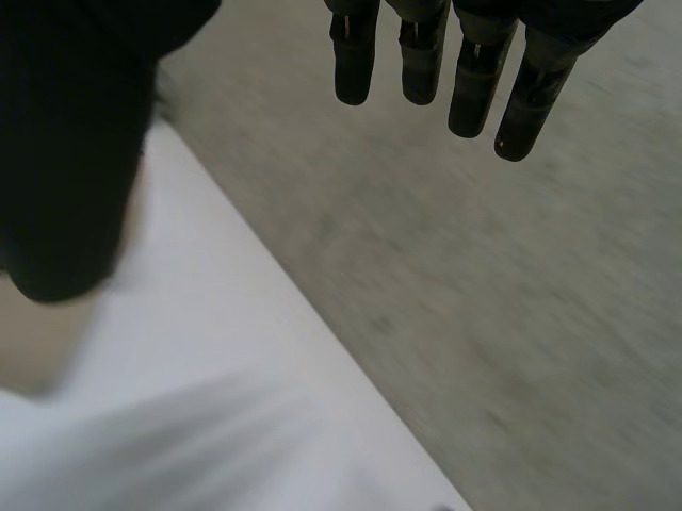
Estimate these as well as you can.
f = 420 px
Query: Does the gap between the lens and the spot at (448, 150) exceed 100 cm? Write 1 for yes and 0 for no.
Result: 0
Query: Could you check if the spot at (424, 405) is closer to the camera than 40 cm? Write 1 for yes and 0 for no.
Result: 0
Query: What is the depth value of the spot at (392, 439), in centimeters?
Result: 55.3 cm
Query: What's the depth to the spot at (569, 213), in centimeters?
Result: 56.4 cm
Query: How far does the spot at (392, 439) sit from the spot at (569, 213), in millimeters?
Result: 385 mm
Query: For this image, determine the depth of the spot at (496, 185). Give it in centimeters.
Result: 60.2 cm
